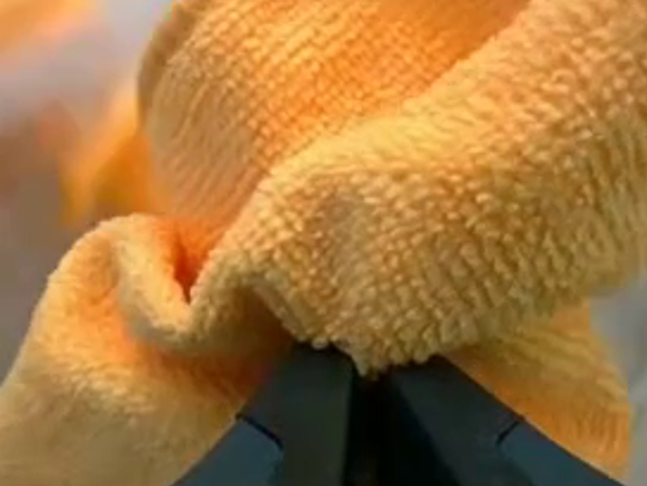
1. Estimate the distance from the camera to the spot at pixel (529, 44). In centimetres, please. Round it.
10
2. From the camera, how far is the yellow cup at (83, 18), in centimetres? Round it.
not in view
3. Range to the orange towel at (346, 329), in centimetres? Round it.
9
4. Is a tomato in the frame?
no
